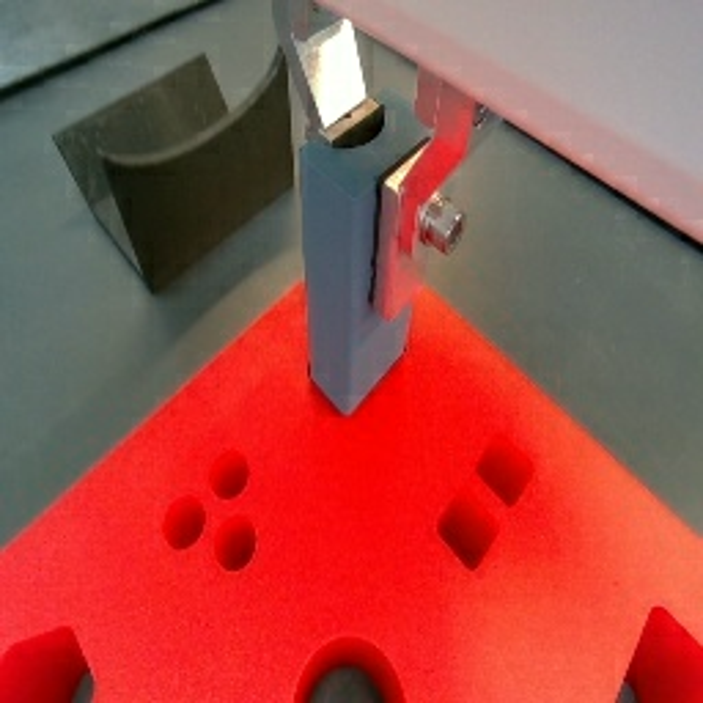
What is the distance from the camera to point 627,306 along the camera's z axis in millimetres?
269

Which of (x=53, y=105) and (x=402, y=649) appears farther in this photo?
(x=53, y=105)

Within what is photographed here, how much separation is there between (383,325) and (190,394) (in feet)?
0.271

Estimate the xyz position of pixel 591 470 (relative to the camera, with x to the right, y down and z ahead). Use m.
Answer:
(0.097, 0.034, 0.166)

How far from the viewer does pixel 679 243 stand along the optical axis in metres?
0.295

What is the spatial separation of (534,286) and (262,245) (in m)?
0.178

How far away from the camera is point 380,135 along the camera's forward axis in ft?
0.416

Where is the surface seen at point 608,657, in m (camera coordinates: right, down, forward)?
(0.086, 0.073, 0.137)

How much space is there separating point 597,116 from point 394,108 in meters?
0.080

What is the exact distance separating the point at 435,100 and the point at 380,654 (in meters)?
0.125

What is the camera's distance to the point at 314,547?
151 mm

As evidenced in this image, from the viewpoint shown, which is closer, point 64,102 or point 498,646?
point 498,646

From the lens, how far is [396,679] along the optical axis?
0.136m

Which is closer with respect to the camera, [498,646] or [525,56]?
[525,56]

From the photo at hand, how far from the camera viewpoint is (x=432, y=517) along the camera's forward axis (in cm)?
15.7

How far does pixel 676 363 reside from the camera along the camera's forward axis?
0.821ft

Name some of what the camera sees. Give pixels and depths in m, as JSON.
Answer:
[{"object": "screw", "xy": [432, 218], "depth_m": 0.112}]

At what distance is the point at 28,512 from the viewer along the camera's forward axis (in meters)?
0.205
